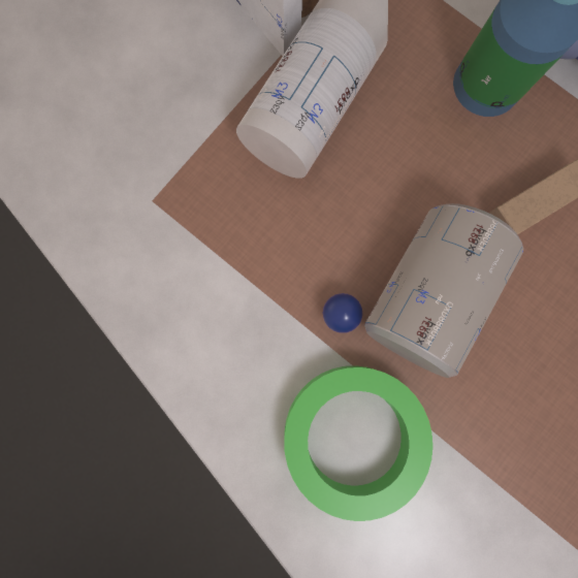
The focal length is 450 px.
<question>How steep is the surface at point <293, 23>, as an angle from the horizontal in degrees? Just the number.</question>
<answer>90</answer>
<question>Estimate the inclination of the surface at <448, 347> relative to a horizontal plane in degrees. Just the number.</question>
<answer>22</answer>
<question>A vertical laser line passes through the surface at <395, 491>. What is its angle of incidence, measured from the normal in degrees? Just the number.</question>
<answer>0</answer>
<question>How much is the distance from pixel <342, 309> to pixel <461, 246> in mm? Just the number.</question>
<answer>96</answer>
